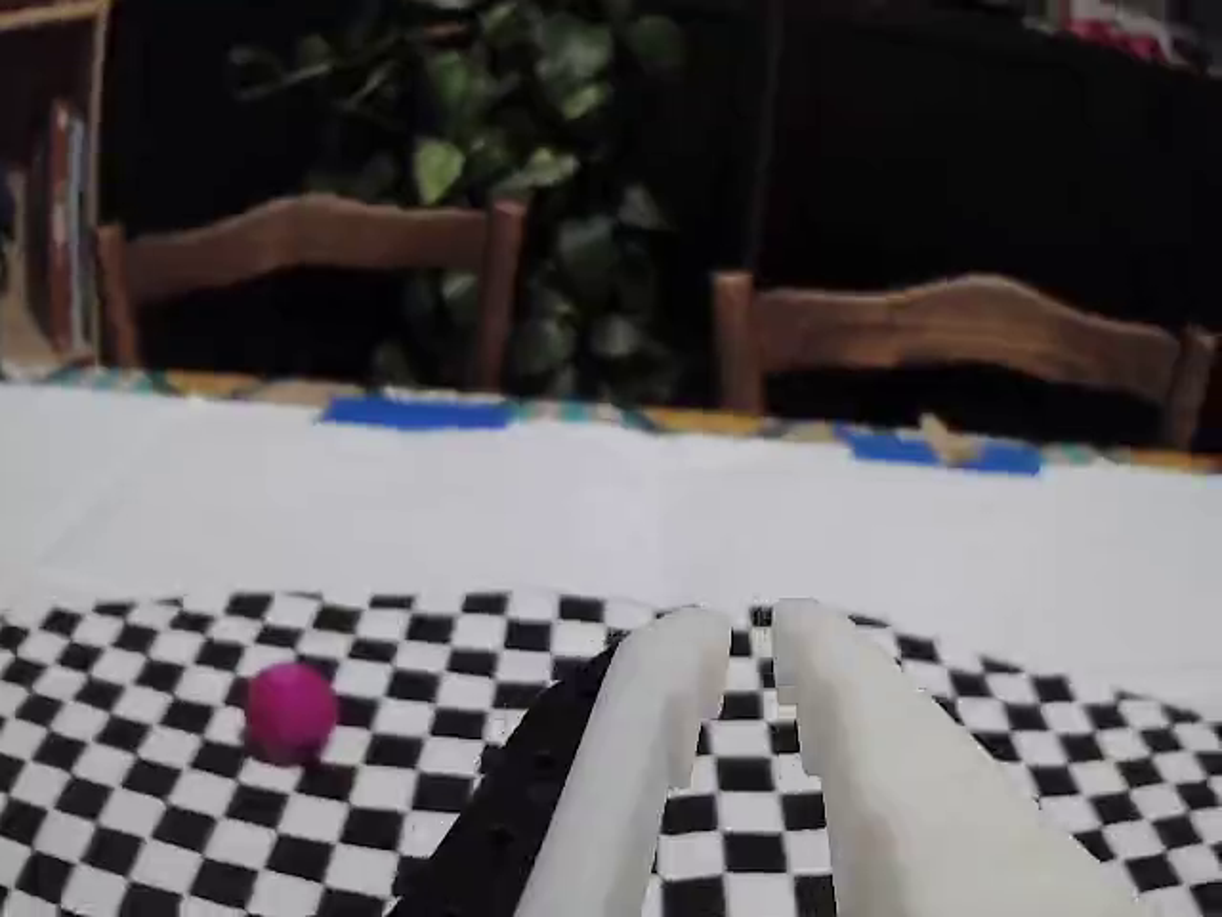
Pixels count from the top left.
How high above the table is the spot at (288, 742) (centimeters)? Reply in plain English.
Measured up from the table, the spot at (288, 742) is at 1.9 centimeters.
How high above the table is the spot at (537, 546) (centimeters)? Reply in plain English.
Relative to the table, the height of the spot at (537, 546) is 0.0 centimeters.
